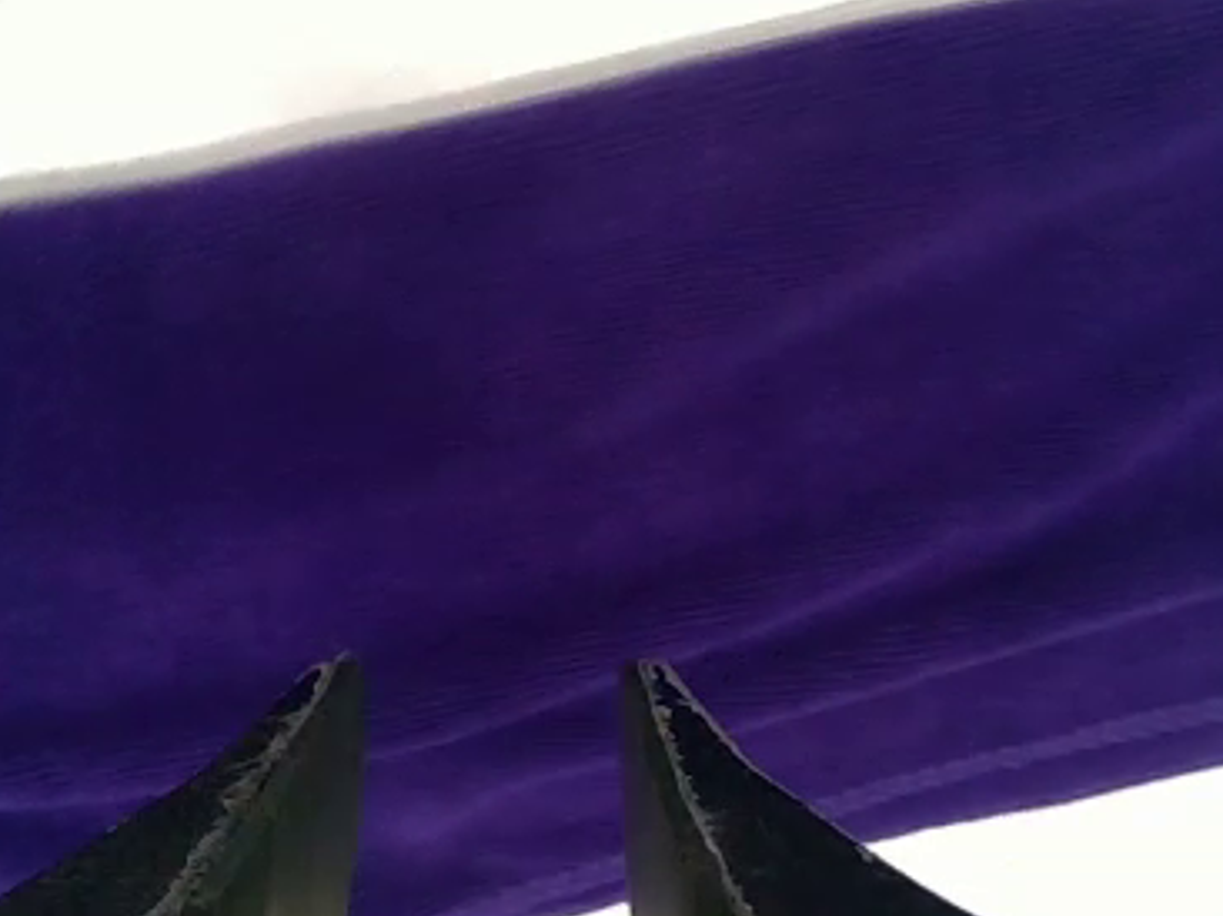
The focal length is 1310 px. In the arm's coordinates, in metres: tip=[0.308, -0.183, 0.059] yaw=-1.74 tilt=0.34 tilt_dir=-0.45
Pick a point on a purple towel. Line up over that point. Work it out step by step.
Purple towel: pixel (1067, 392)
Going straight down, the gripper lands at: (475, 489)
Error right in the image: about 0.084 m
Error up in the image: about 0.012 m
Image right, in the arm's axes = (cos(yaw), sin(yaw)) = (cos(-1.74), sin(-1.74)) = (-0.168, -0.986)
Image up, in the arm's axes = (-sin(yaw), cos(yaw)) = (0.986, -0.168)
Move = error right * image right + error up * image up = 0.084 * (-0.168, -0.986) + 0.012 * (0.986, -0.168) = (-0.002, -0.085) m
Target = tip + move = (0.308, -0.183) + (-0.002, -0.085) = (0.306, -0.268) m
Length of the move = sqrt((-0.002)^2 + (-0.085)^2) = 0.085 m
Lined up before moving (within 0.02 m)? 0.085 >= 0.02, so no
